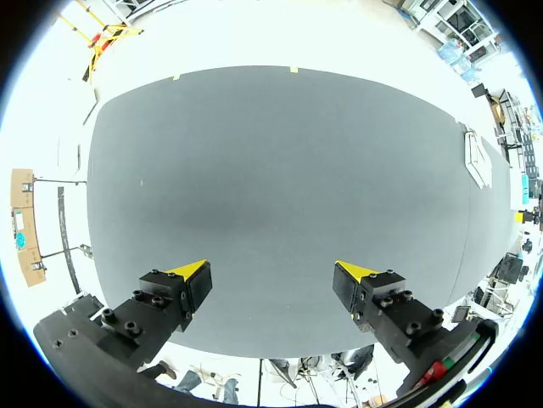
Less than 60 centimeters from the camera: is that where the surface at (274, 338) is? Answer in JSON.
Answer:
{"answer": true}
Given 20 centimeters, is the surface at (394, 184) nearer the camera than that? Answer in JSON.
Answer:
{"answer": false}
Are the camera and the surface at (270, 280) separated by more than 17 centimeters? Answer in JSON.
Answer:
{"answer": true}
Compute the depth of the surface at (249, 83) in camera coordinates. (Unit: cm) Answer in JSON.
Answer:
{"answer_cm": 30.7}
